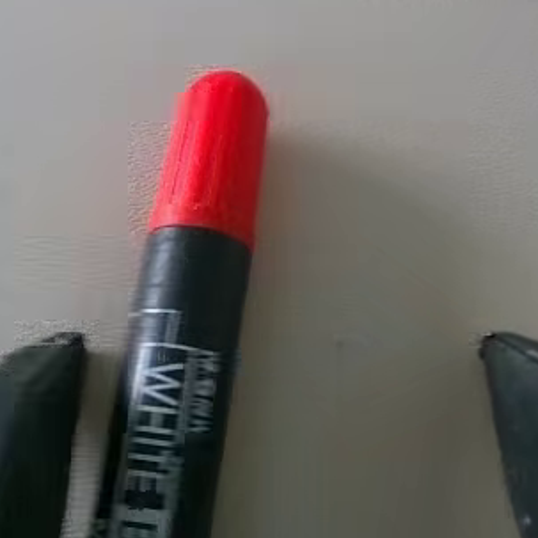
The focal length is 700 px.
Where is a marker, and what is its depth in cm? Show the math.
Position in the image: (176, 347)
Endpoints: (118, 401), (224, 423)
Apparent size = √((224 - 118)² + (423 - 401)²) = 108 px
Physical size ≈ 1.7 cm
Distance = focal length · physical size / apparent size = 700 · 1.7 / 108 = 11.0 cm
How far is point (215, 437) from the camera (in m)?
0.112
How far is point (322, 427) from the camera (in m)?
0.125
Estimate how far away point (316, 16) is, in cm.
14.4
